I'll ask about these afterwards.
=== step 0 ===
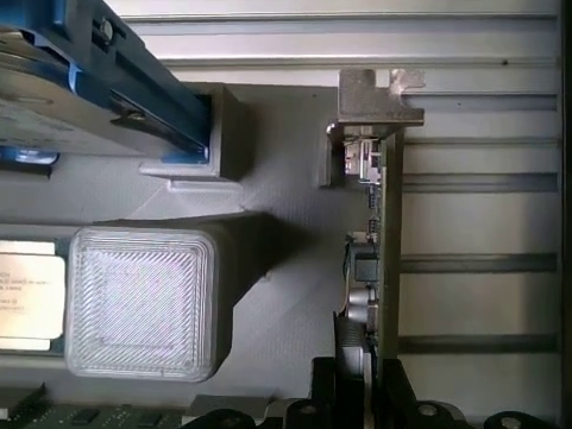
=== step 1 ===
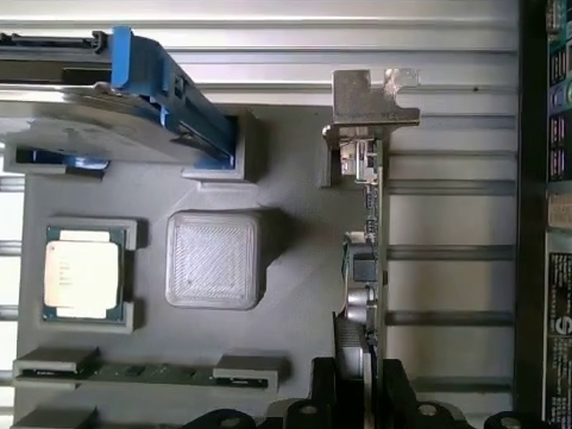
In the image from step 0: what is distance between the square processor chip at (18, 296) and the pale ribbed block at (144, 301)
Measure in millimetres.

The distance is about 165 mm.

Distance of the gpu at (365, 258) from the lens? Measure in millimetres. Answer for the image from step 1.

Roughly 135 mm.

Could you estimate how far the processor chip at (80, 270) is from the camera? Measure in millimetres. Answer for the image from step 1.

That's 271 mm.

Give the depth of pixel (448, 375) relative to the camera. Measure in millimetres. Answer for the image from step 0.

It's roughly 222 mm from the lens.

